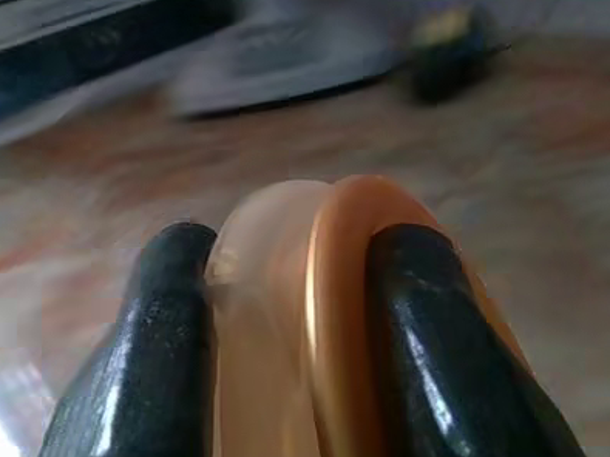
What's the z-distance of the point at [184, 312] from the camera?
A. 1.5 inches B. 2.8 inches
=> B. 2.8 inches
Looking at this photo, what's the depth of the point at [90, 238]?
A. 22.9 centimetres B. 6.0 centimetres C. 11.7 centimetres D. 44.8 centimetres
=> D. 44.8 centimetres
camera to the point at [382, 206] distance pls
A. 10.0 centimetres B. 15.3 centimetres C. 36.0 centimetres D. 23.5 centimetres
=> A. 10.0 centimetres
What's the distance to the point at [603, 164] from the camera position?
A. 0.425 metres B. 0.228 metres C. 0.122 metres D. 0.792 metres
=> A. 0.425 metres
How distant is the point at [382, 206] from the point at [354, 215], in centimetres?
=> 0.9 centimetres
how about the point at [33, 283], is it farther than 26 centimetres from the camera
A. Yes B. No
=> A. Yes
